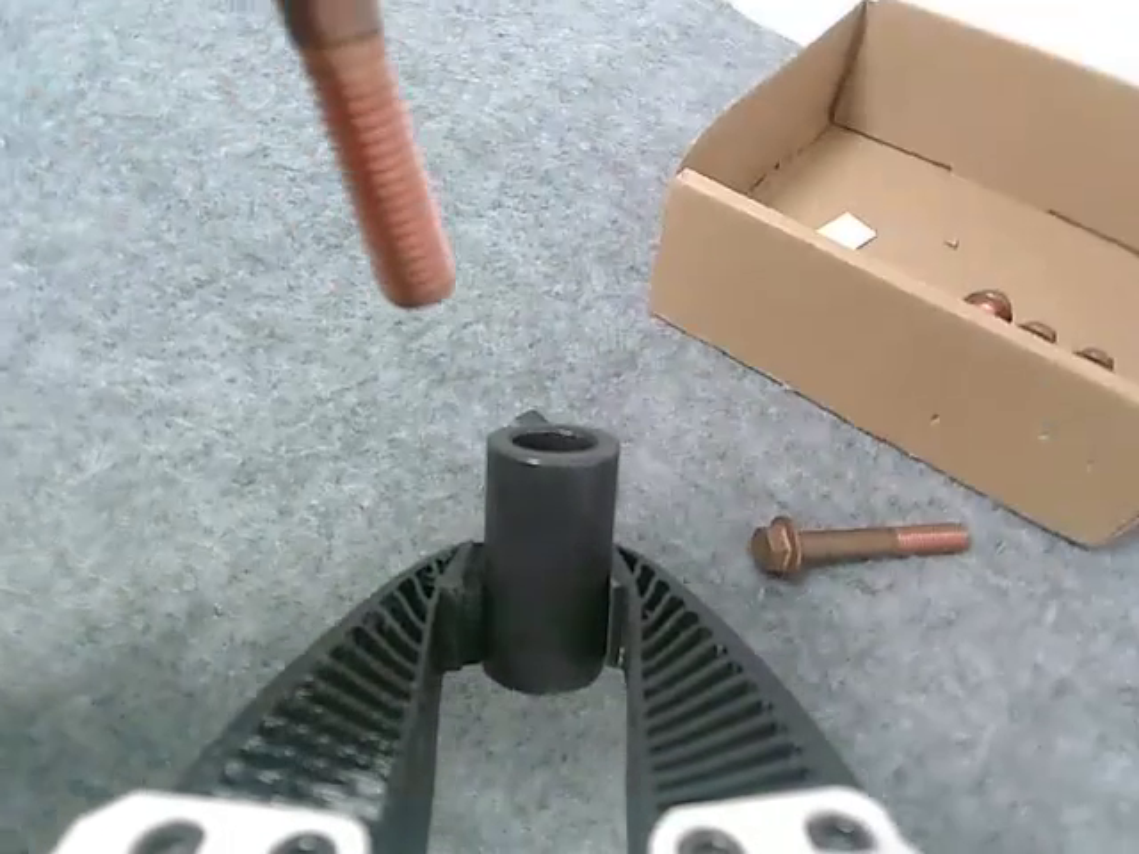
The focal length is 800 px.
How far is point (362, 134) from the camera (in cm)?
8.7
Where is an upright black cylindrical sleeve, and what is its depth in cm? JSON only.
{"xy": [554, 516], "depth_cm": 11.5}
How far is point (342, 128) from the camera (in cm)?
8.6
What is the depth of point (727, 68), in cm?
45.3
